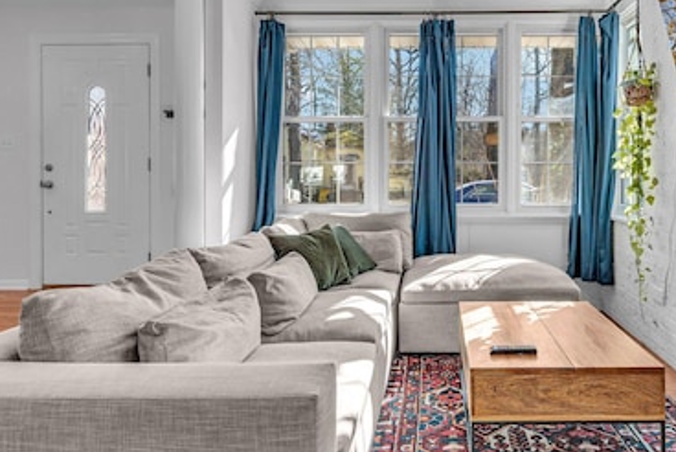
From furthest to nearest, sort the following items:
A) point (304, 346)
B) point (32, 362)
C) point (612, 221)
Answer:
1. point (612, 221)
2. point (304, 346)
3. point (32, 362)

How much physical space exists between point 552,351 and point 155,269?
4.84 feet

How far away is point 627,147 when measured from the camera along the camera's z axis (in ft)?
11.9

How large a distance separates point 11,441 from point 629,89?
11.2 feet

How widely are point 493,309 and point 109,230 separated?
3826mm

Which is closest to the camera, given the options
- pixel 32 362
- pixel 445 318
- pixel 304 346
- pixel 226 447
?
pixel 226 447

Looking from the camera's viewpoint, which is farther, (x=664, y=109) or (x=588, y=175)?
(x=588, y=175)

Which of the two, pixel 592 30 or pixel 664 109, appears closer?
pixel 664 109

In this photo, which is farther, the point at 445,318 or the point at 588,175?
the point at 588,175

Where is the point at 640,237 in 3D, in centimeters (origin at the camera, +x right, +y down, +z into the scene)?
(199, 8, 367)

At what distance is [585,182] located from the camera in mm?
4377

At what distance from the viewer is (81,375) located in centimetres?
142

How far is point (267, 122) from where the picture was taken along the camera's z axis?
15.9 feet

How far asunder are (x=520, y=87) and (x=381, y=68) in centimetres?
117

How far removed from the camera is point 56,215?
564cm

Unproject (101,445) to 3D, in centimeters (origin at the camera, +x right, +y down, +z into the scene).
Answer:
(-46, 44, 131)

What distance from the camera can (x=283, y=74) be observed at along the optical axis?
4919 millimetres

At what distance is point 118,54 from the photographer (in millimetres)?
5498

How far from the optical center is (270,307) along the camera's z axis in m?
2.64

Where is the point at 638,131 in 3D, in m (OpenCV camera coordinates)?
(1.91, -0.60, 3.53)

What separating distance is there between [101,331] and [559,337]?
5.35ft

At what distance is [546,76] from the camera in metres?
4.71

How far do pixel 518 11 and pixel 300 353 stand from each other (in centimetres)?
357
